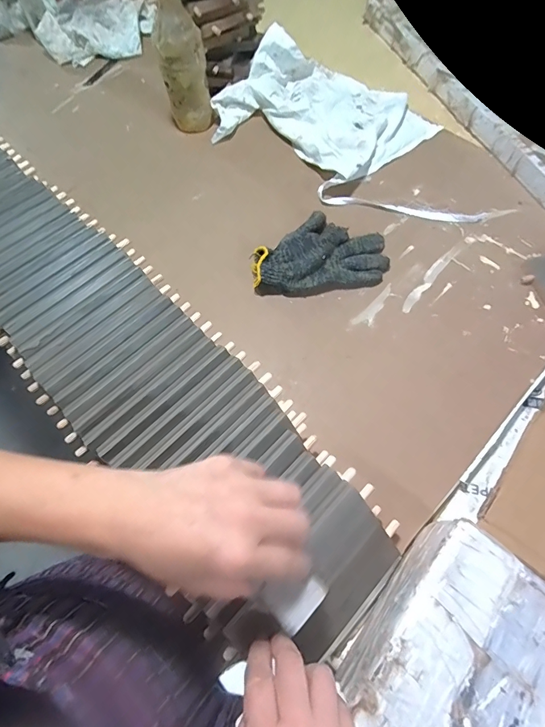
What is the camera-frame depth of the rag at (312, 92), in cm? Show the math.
Edge pixels: (260, 41), (436, 135)
Actual size across the line of sight ≈ 33.7 cm
Size in the image = sqrt((436 - 260)^2 + (135 - 41)^2) = 200 px
Focal length ≈ 390 px
Depth = focal length * actual size / size in the image = 390 * 33.7 / 200 = 65.7 cm
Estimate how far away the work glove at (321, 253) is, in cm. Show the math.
Edge pixels: (252, 262), (384, 243)
Actual size across the line of sight ≈ 18.8 cm
Size in the image = sqrt((384 - 252)^2 + (262 - 243)^2) = 133 px
Depth = focal length * actual size / size in the image = 390 * 18.8 / 133 = 55.1 cm
